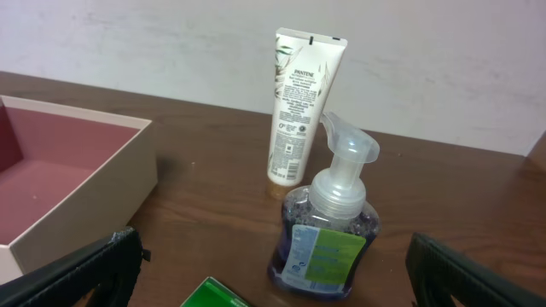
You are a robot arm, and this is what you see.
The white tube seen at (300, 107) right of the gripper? Yep.
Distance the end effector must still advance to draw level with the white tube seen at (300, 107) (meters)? 0.234
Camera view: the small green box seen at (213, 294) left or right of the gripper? left
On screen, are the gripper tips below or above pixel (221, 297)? Above.
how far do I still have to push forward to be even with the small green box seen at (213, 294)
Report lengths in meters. 0.083
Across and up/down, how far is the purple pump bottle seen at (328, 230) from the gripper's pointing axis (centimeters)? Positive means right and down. (+4.3, +6.7)
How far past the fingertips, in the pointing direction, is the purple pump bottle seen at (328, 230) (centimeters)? 9.1
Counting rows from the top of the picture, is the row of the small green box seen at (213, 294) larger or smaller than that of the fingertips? Larger.
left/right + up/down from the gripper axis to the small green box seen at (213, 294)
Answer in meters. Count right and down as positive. (-0.047, +0.127)
